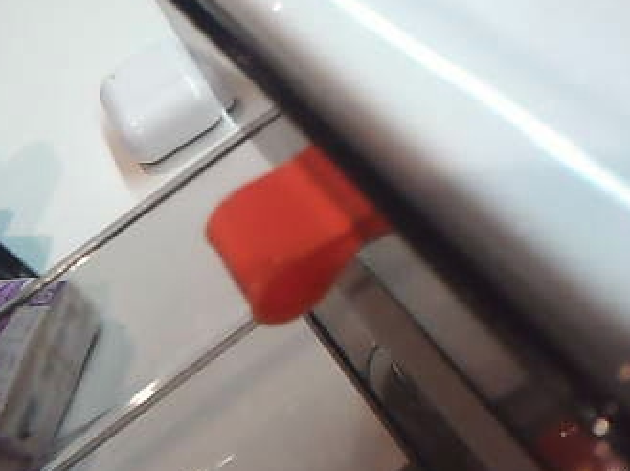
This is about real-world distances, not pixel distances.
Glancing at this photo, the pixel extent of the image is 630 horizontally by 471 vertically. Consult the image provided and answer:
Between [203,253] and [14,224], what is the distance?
96 mm

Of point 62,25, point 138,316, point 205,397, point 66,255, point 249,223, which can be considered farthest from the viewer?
point 62,25

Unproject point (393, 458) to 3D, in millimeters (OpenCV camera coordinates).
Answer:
(19, 55, 223)

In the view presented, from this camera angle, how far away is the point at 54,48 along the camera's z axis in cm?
41.8

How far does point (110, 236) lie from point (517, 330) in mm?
257

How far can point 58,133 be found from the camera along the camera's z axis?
37.0 cm

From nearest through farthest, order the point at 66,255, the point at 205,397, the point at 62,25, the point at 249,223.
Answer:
the point at 249,223 < the point at 205,397 < the point at 66,255 < the point at 62,25

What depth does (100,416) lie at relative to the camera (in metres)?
0.264

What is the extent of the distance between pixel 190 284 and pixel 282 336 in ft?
0.141

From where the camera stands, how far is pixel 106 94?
0.338 meters

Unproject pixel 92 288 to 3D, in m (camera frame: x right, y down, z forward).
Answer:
(-0.078, 0.019, 0.301)

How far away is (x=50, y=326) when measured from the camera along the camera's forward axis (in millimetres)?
261

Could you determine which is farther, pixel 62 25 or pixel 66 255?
pixel 62 25

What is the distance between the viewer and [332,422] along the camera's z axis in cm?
23.5

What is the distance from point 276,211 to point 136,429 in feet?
0.554

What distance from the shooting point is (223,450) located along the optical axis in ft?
0.792

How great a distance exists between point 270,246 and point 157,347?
0.585 feet

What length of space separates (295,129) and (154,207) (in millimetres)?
223

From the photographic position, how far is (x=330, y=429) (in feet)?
0.769

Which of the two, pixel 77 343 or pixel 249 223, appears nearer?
pixel 249 223

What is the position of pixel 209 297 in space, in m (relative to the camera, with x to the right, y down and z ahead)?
(-0.034, 0.020, 0.278)

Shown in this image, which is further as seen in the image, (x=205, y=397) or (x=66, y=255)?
(x=66, y=255)

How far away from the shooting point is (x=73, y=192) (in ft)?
1.111
